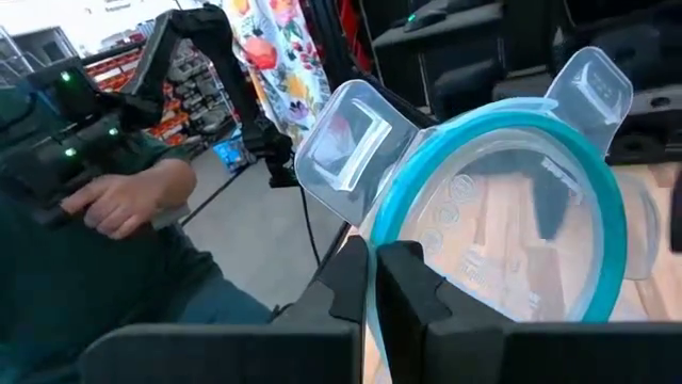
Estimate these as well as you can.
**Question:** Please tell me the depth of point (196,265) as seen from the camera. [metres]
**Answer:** 0.712 m

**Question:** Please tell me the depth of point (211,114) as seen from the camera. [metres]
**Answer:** 4.226 m

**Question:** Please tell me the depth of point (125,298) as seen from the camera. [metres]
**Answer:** 0.590 m

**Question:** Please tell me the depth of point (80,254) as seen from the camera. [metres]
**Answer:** 0.531 m

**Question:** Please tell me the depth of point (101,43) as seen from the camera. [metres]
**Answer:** 3.648 m

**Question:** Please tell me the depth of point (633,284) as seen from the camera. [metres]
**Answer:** 0.374 m

